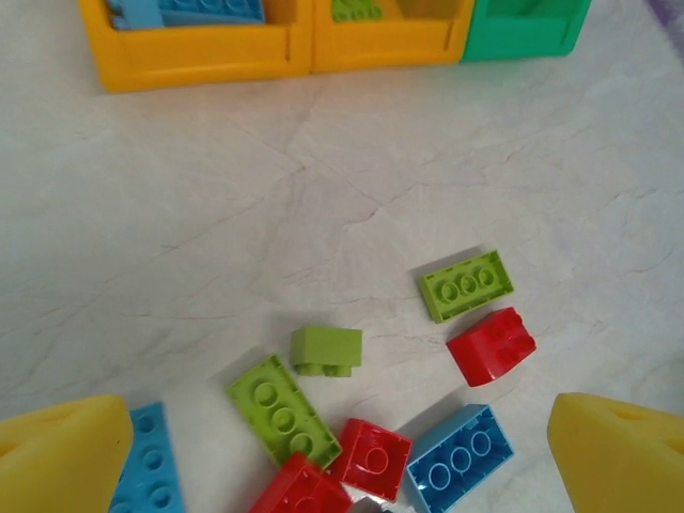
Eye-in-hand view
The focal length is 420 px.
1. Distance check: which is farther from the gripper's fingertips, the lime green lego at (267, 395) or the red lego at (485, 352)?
The red lego
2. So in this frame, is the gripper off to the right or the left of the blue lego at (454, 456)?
Left
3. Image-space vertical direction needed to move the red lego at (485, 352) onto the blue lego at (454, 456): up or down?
Down
